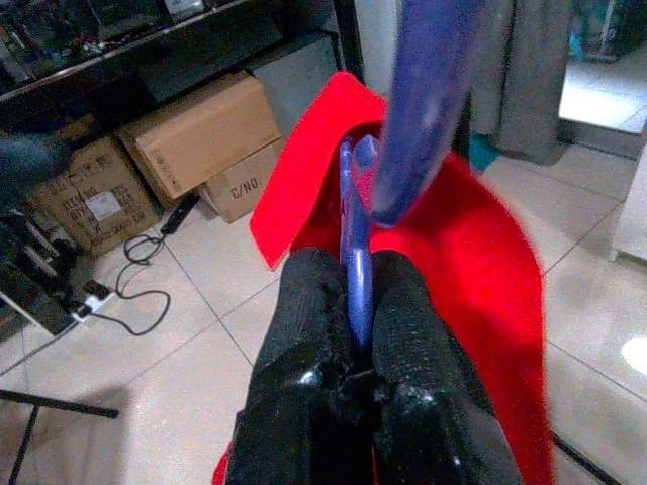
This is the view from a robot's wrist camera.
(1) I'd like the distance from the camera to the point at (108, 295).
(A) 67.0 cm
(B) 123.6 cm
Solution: (B)
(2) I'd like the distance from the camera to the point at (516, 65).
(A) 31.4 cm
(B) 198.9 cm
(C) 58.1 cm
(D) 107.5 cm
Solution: (D)
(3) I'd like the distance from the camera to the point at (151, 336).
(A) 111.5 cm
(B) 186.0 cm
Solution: (A)
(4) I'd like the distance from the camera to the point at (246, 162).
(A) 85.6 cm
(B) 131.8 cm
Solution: (B)
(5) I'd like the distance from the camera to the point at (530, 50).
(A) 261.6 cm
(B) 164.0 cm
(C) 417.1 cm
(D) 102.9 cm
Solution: (D)
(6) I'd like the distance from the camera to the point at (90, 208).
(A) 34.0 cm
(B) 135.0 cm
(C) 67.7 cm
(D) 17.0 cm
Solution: (B)
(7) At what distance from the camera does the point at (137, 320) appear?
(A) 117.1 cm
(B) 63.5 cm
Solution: (A)
